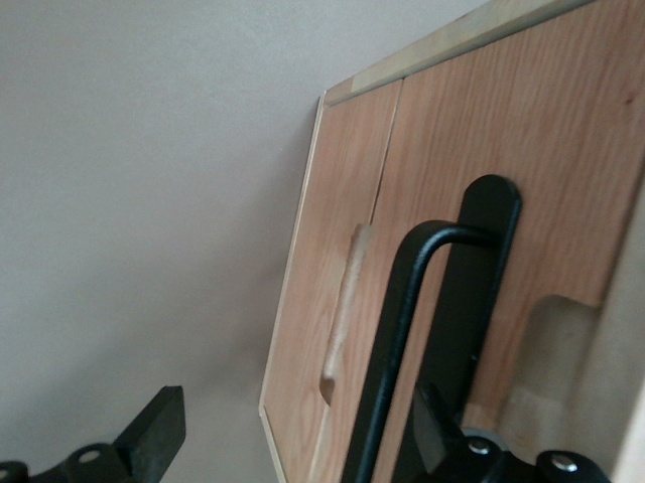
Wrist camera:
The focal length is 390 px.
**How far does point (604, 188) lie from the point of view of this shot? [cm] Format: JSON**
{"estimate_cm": 11.3}

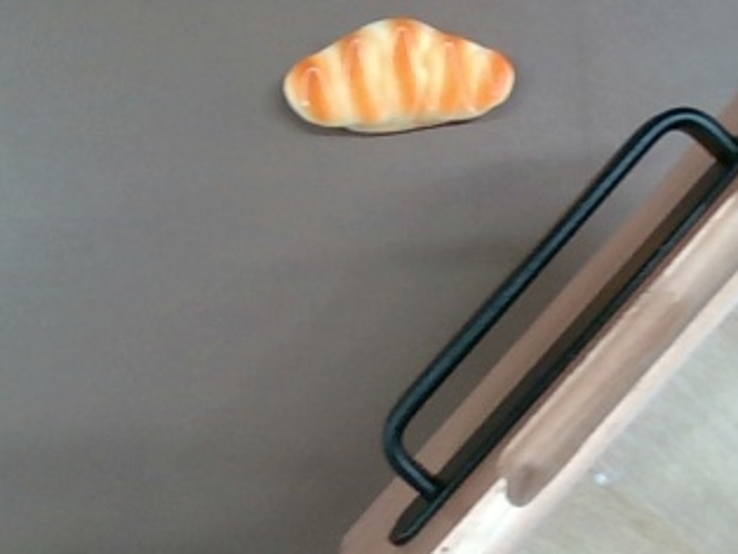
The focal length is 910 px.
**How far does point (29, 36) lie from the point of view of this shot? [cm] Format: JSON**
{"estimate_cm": 57.6}

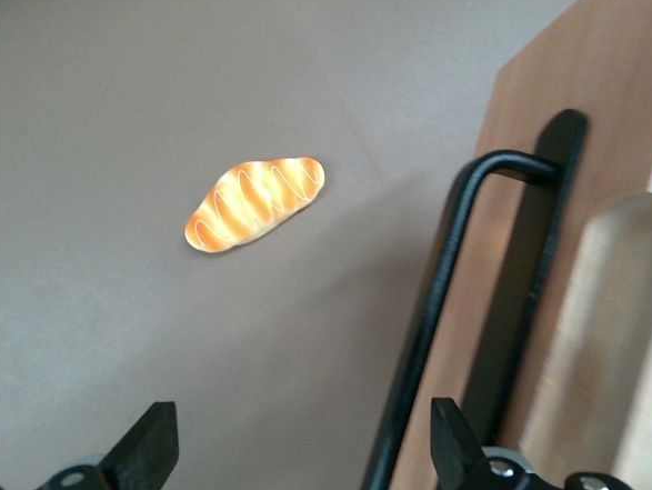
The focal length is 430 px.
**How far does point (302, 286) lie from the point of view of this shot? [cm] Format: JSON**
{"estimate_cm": 40.4}

